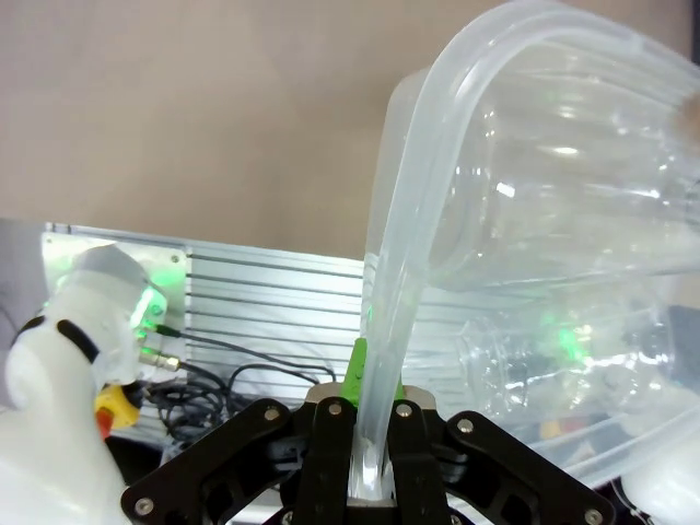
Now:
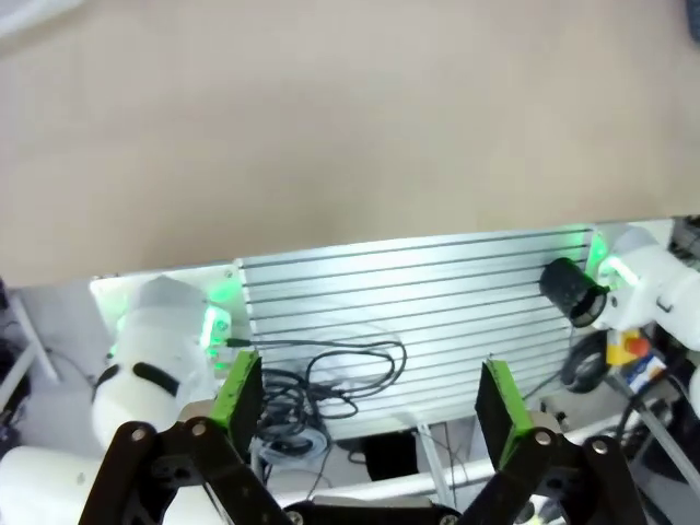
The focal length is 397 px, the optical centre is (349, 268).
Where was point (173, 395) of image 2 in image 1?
[90, 362]
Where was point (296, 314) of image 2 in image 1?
[233, 318]
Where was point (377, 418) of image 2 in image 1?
hidden
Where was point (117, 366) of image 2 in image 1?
[43, 318]
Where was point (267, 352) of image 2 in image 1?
[195, 349]
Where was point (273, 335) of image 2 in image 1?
[206, 333]
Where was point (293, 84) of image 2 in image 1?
[284, 79]
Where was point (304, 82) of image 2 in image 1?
[295, 80]
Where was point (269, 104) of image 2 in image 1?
[256, 93]
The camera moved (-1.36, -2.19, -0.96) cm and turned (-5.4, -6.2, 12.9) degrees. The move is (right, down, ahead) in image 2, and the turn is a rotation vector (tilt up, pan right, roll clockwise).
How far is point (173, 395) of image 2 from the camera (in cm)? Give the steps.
Match in image 1: (90, 362)
Lens distortion: too large to triangulate
Depth by eye ~ 39.7 cm
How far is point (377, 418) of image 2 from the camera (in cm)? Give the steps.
Match in image 1: hidden, so can't triangulate
Depth by eye ~ 73.7 cm
